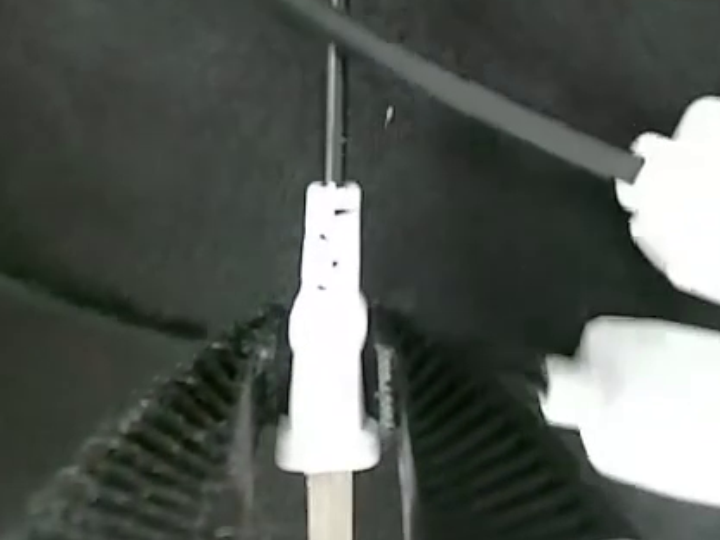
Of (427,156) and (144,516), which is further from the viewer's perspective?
(427,156)

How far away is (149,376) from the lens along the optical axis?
0.554ft

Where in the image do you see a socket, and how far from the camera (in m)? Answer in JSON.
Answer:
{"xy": [715, 416], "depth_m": 0.134}

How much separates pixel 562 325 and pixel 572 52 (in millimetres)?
55

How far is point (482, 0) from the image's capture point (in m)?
0.129

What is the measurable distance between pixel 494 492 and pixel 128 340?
0.320 ft

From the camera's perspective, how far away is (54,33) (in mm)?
136

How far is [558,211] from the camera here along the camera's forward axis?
0.480 feet

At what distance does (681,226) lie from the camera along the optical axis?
12.0 cm

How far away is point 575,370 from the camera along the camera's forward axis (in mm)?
149

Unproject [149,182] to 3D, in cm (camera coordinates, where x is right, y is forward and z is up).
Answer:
(-4.0, 14.8, 1.7)

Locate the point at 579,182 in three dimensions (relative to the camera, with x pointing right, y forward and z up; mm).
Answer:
(40, 143, 16)

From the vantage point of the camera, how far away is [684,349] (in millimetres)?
150

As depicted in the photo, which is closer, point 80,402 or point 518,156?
point 518,156

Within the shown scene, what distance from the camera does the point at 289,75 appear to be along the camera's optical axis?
0.450ft

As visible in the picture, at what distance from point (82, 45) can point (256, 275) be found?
0.053 metres

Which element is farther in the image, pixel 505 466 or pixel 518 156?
pixel 518 156

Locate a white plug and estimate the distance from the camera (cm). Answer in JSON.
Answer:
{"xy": [328, 254], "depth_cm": 12.8}

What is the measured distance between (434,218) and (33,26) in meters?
0.079
